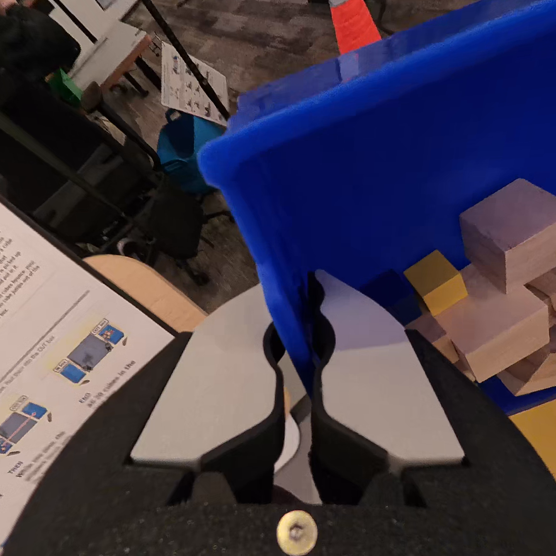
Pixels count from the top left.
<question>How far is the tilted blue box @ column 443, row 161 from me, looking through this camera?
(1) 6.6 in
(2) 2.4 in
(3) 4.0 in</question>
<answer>(1) 6.6 in</answer>
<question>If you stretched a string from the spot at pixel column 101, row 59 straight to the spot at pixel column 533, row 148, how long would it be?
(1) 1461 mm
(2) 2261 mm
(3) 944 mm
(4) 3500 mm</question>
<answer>(2) 2261 mm</answer>
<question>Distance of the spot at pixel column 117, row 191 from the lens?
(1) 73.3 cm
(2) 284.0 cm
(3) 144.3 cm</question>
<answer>(3) 144.3 cm</answer>
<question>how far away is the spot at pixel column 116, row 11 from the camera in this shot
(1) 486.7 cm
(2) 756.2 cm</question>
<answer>(1) 486.7 cm</answer>
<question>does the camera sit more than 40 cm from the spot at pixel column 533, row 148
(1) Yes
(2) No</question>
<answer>(2) No</answer>
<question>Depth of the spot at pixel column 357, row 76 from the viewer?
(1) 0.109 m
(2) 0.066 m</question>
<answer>(2) 0.066 m</answer>
